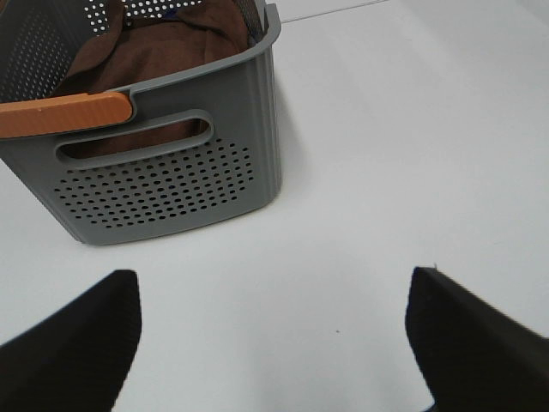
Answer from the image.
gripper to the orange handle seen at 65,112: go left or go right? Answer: left
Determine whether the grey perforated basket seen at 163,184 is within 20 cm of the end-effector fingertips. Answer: no
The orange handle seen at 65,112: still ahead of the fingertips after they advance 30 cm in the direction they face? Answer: no
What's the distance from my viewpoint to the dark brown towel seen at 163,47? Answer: 45.2 cm
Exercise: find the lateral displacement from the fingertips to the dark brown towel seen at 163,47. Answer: 11.1 cm left
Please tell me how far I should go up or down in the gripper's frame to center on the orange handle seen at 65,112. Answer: 1.8 cm up
